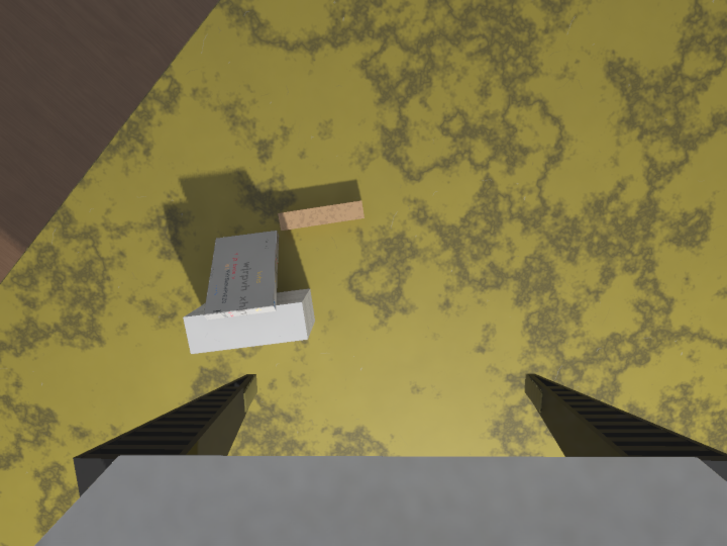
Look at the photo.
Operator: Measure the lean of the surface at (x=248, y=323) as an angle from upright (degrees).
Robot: 90°.
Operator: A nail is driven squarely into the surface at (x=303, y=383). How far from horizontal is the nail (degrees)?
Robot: 90°.
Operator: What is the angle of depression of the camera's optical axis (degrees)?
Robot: 80°.
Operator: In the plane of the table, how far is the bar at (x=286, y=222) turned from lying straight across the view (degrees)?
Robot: 8°.
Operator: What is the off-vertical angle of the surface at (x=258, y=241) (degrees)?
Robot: 44°.
